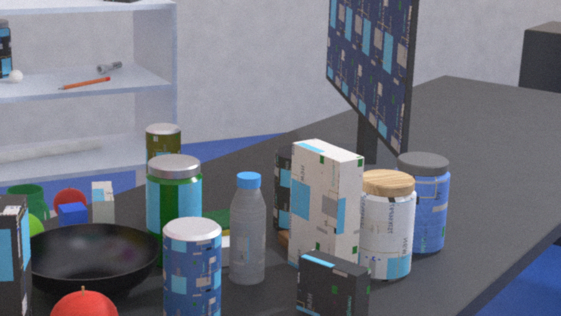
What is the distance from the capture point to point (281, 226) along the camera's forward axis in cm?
130.2

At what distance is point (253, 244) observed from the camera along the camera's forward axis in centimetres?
112.5

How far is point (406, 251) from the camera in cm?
115.8

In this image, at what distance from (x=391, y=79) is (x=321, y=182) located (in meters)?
0.321

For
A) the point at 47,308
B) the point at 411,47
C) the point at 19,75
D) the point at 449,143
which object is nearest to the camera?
the point at 47,308

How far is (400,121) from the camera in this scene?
1.327m

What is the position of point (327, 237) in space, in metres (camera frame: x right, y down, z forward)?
(0.059, 0.101, 1.127)

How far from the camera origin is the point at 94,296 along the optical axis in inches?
37.23

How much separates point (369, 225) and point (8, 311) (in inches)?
17.85

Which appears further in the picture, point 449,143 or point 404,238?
point 449,143

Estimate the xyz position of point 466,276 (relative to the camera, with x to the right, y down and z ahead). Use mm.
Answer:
(249, 158, 1187)

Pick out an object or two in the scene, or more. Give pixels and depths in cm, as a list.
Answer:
- jar (427,198): 121.8 cm
- box (324,200): 111.9 cm
- monitor (374,73): 147.4 cm

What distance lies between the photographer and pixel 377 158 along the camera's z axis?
1648mm

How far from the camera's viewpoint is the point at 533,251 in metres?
1.301

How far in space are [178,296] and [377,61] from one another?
2.042 ft

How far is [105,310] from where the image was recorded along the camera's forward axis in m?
0.937

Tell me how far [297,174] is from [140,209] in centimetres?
33.4

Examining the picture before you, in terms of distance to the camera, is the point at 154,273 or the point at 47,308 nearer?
the point at 47,308
